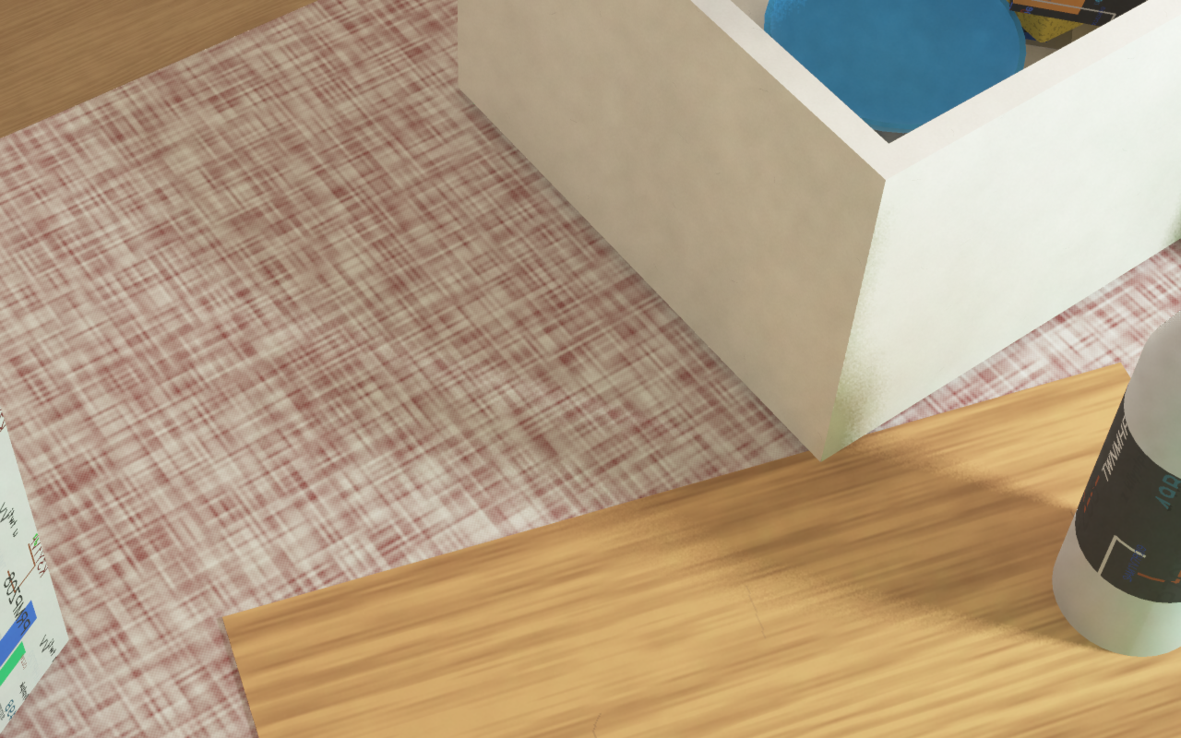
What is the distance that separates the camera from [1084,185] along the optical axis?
84.1 cm

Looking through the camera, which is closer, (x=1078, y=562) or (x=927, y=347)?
(x=1078, y=562)

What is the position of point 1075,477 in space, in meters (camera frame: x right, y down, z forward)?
(0.198, 0.044, 0.866)

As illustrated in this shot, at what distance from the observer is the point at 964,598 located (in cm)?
82.8

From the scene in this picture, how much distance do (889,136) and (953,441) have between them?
17.1 centimetres

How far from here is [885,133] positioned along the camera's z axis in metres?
0.976

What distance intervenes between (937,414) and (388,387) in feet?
0.751

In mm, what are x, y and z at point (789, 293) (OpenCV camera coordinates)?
(77, -29, 821)

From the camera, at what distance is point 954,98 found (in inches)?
38.76

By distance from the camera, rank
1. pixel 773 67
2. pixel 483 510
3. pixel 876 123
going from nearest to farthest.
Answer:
pixel 773 67 < pixel 483 510 < pixel 876 123

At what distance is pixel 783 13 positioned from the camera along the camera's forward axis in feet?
3.267

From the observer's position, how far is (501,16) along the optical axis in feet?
2.999

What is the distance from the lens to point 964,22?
100.9cm

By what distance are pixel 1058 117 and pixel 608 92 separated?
7.36 inches

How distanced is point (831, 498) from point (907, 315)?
8.5cm

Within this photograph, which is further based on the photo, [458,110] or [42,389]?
[458,110]

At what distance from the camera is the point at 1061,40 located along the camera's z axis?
101.8cm
